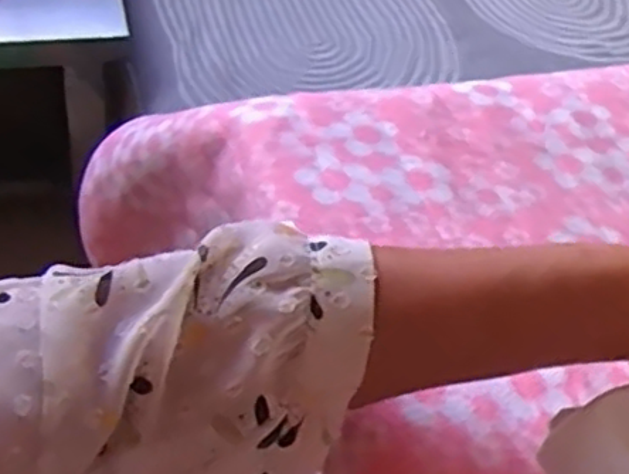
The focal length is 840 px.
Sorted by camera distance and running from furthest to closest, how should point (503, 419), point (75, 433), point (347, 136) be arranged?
point (347, 136)
point (503, 419)
point (75, 433)

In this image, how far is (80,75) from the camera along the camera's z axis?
1.19m

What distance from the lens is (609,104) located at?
1.951 feet

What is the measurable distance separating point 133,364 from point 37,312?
42mm

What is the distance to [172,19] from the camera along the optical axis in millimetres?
1084

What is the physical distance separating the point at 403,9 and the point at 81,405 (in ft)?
3.08

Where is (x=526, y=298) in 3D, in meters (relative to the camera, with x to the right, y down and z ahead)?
(0.086, 0.025, 0.345)

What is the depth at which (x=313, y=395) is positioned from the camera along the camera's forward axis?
1.132 ft

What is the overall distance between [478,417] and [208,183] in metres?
0.26

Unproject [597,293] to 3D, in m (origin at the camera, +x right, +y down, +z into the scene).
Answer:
(0.114, 0.022, 0.342)

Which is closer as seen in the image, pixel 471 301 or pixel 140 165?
pixel 471 301

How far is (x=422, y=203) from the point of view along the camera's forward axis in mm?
500

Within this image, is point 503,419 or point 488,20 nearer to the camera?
point 503,419

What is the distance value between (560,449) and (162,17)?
2.821 feet

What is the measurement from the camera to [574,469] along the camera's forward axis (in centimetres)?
36.1

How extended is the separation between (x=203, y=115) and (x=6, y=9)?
22.08 inches

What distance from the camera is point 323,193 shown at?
1.623 feet

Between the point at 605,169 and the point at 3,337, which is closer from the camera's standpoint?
the point at 3,337

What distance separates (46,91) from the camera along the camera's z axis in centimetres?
123.8

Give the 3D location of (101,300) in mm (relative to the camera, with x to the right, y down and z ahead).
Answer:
(-83, 24, 329)

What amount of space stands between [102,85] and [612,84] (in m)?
0.80

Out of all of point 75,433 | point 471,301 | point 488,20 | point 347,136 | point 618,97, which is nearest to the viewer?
point 75,433

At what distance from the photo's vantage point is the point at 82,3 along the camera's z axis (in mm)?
1046
